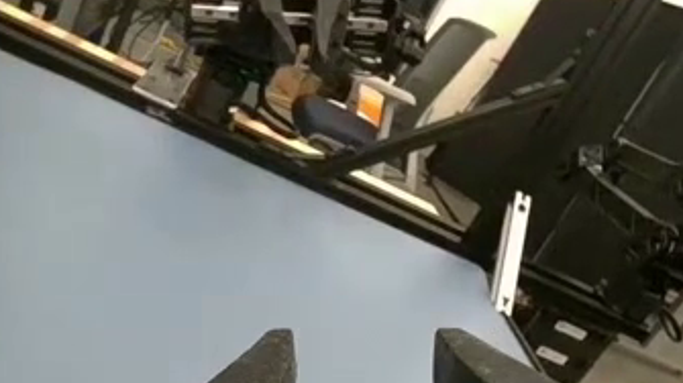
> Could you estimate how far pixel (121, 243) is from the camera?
17.9 inches.
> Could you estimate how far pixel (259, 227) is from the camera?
24.3 inches.
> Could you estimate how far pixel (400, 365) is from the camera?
20.6 inches.
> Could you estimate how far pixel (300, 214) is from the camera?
28.1 inches.
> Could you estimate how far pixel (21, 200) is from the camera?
17.0 inches.
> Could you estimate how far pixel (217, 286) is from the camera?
18.7 inches.
